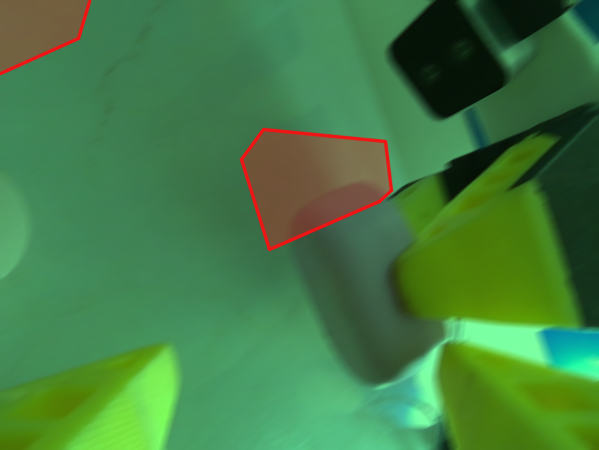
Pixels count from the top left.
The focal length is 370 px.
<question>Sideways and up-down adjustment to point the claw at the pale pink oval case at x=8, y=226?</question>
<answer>Move 0.076 meters left and 0.031 meters up to align with the pale pink oval case at x=8, y=226.</answer>
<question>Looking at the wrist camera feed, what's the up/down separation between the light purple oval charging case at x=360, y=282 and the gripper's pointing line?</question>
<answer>Jog 0.017 meters up.</answer>
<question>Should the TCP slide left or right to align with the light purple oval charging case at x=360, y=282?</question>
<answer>Right!</answer>
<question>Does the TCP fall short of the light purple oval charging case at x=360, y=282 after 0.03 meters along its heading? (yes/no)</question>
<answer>no</answer>
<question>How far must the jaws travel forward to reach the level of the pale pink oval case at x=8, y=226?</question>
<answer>Approximately 0.014 meters.</answer>
